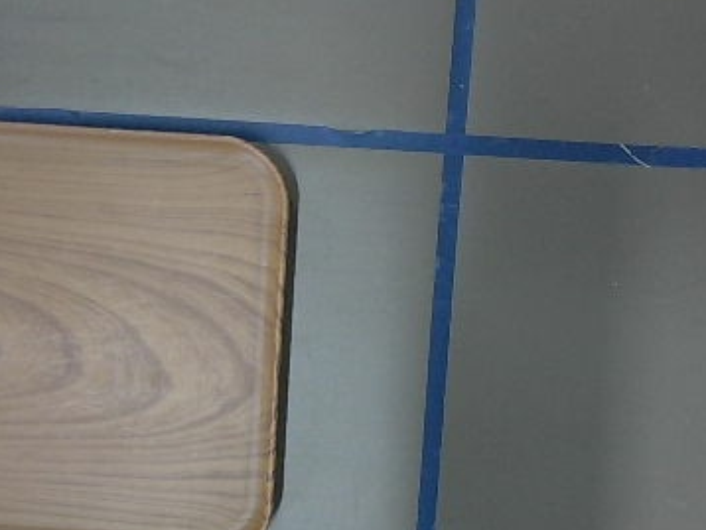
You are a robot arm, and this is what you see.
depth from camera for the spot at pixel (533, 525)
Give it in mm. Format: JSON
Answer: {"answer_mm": 490}
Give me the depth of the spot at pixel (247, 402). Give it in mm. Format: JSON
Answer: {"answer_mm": 485}
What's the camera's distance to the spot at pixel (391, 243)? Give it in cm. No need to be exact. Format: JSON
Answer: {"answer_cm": 47}
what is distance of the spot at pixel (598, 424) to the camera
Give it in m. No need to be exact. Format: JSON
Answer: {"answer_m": 0.48}
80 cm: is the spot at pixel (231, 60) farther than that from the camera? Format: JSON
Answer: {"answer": false}
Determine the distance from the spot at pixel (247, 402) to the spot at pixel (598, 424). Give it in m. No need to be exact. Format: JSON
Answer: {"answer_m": 0.19}
